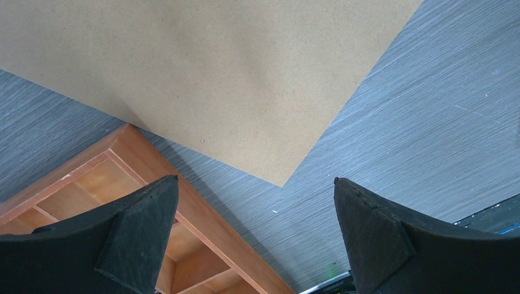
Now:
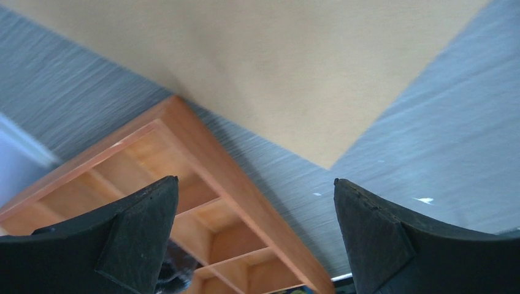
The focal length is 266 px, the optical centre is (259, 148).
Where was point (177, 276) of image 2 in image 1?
out of view
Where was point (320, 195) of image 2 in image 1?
[277, 212]
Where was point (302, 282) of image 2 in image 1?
out of view
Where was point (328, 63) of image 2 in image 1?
[273, 89]
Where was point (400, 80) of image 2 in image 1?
[336, 102]
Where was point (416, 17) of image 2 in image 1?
[342, 49]
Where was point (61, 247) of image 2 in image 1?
on the gripper
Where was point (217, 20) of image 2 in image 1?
[167, 53]
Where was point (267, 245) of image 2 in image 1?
[229, 266]
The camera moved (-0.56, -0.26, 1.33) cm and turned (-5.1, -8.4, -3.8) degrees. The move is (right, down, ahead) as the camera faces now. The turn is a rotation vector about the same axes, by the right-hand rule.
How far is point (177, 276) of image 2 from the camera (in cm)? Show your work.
Match in image 1: out of view, so can't triangulate
Depth by eye ≈ 27.2 cm
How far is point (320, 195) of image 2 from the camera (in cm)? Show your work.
Match in image 1: (277, 212)
Lens distortion: small
Without the rotation = (277, 212) rotated by (5.1, 8.4, 3.8) degrees = (313, 191)
Parallax in x = 313 - 320 = -7 px, too small to triangulate
Depth by eye ≈ 29.7 cm
